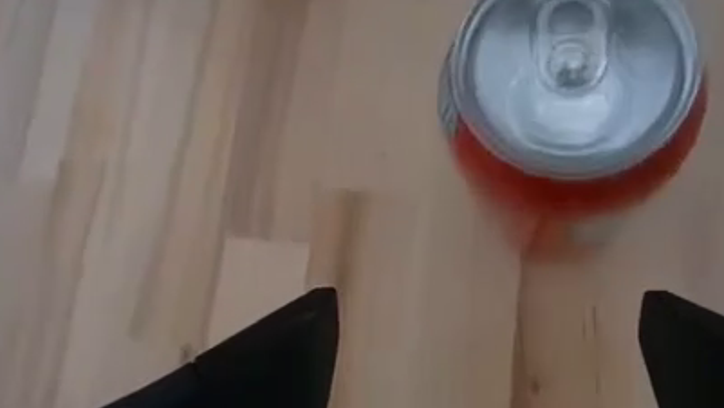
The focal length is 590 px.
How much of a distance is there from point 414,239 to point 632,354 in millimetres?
101

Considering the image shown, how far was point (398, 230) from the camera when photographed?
0.256 meters

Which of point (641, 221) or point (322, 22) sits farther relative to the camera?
point (322, 22)

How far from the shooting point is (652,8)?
0.410 ft

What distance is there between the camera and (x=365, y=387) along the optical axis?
0.804ft

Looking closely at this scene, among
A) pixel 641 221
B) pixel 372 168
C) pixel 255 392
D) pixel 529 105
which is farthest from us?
pixel 372 168

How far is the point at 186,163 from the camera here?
29.3cm

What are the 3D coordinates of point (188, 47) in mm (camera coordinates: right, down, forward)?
(-85, -78, 307)

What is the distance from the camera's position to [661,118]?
120 mm

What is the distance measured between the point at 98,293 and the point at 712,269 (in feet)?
0.893

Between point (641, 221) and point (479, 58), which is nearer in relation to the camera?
point (479, 58)

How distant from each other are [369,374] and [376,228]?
2.46 inches

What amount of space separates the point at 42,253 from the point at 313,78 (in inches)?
6.18

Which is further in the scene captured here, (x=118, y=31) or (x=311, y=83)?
(x=118, y=31)

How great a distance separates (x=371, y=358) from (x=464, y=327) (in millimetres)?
42

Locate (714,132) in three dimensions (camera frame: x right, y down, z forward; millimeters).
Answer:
(146, -30, 226)

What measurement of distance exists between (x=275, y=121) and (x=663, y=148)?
19.6 centimetres

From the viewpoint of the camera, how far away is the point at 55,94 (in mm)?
324

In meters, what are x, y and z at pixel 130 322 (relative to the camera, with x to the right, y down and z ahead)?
(-0.105, 0.054, 0.283)

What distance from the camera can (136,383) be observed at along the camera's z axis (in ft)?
0.903

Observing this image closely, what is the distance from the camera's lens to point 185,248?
0.929 ft

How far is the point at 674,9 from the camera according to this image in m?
0.124

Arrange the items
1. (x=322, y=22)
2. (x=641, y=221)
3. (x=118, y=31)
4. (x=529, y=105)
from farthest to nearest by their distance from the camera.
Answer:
1. (x=118, y=31)
2. (x=322, y=22)
3. (x=641, y=221)
4. (x=529, y=105)
